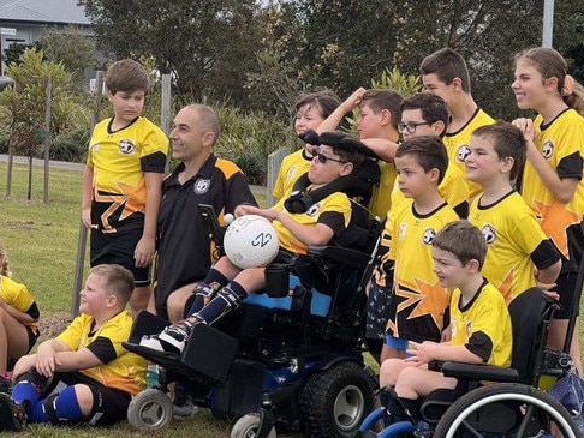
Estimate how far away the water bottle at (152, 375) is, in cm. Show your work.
Opposite edges: (153, 363), (152, 388)
Actual span ≈ 13.2 cm
Span in pixels = √((153 − 152)² + (388 − 363)²) = 25 px
Focal length ≈ 1250 px
Depth = focal length × actual span ÷ span in pixels = 1250 × 13.2 ÷ 25 = 660.0 cm
